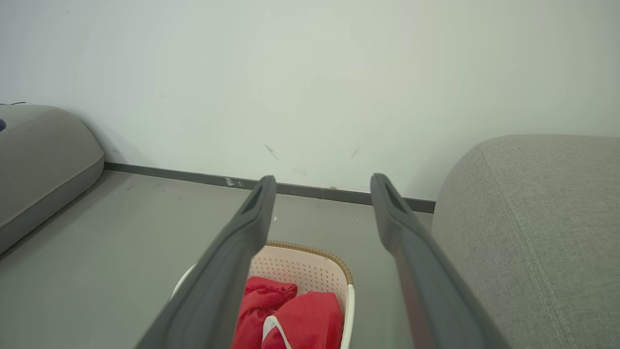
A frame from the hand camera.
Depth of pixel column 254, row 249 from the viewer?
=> Around 0.086 m.
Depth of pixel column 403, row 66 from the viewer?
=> Around 0.462 m.
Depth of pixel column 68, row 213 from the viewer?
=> Around 0.829 m.
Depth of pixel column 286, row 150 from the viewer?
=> Around 0.690 m.
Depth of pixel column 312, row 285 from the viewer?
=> Around 0.506 m.
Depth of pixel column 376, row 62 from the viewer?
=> Around 0.473 m.
